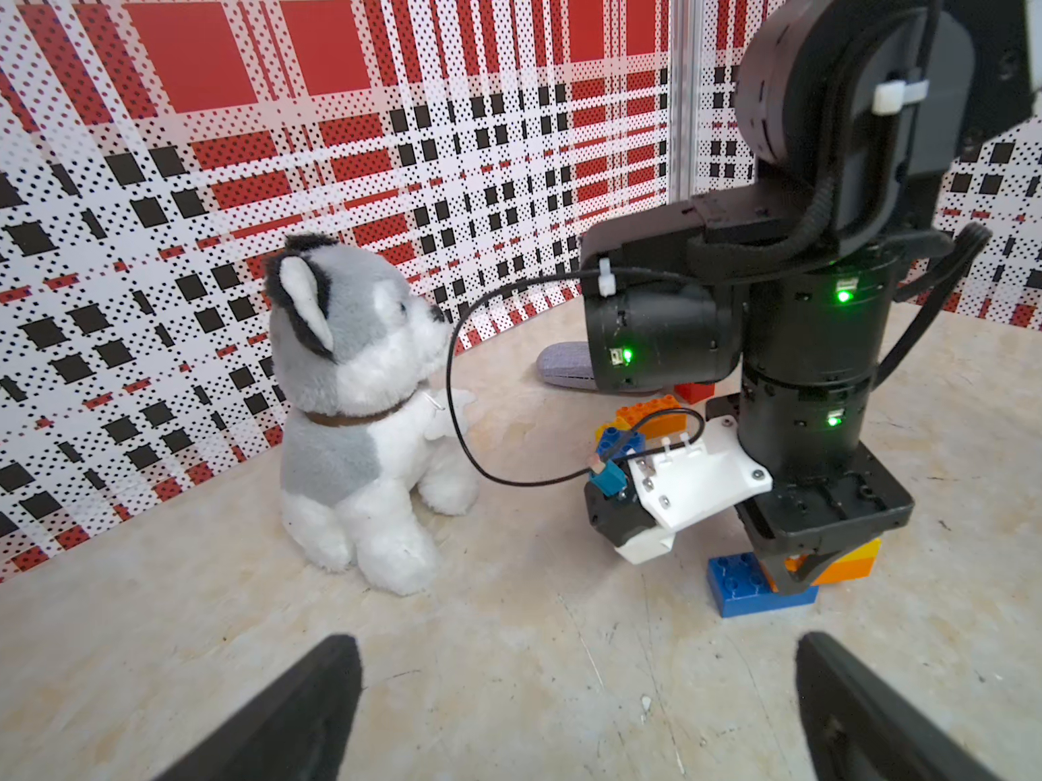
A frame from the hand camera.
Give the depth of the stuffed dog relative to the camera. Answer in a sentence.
The range from the camera to the stuffed dog is 11.0 inches.
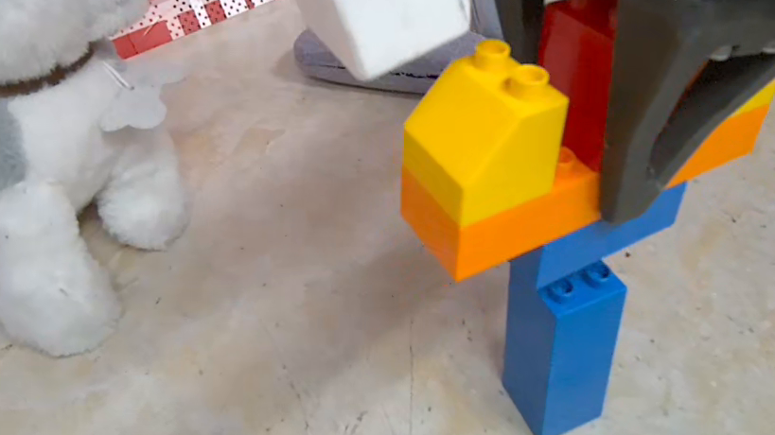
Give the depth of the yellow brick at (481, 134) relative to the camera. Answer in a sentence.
The range from the camera to the yellow brick at (481, 134) is 6.5 inches.
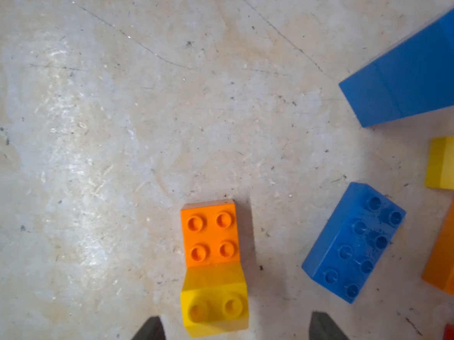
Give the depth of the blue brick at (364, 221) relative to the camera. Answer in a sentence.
The range from the camera to the blue brick at (364, 221) is 6.3 inches.
